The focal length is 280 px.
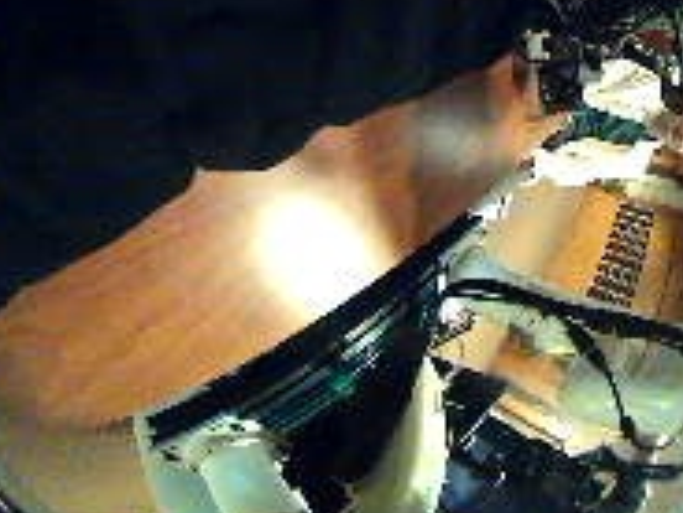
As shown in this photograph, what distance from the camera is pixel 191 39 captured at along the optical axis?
71 millimetres

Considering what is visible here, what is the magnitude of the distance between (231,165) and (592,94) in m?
1.212

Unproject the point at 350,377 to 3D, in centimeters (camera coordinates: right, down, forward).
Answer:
(1.1, 18.3, 43.1)

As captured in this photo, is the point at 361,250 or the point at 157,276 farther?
the point at 361,250

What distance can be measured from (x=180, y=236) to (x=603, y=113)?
4.142 ft

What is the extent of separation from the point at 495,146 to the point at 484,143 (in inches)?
1.30

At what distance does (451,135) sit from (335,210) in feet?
0.462

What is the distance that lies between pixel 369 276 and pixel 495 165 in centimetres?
22.1

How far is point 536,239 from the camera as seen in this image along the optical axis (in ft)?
10.328

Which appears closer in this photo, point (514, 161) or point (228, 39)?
point (228, 39)

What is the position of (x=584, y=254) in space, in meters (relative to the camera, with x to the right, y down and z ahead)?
(4.250, 0.332, 4.057)

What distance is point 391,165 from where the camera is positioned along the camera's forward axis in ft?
0.696

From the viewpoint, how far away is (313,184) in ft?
0.596

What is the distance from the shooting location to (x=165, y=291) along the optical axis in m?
0.161

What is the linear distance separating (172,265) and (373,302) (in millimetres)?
284

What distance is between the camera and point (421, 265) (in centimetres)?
41.8

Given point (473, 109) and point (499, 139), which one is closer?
point (473, 109)

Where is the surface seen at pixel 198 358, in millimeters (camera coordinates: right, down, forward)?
(-101, 80, 198)

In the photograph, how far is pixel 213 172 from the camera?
14.3 centimetres

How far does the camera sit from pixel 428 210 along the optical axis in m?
0.267

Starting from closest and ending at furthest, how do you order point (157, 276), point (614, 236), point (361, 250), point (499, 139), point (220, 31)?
point (220, 31)
point (157, 276)
point (361, 250)
point (499, 139)
point (614, 236)

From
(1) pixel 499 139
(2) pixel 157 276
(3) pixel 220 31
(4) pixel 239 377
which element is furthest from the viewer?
(4) pixel 239 377

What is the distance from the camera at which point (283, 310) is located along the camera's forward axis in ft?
0.722
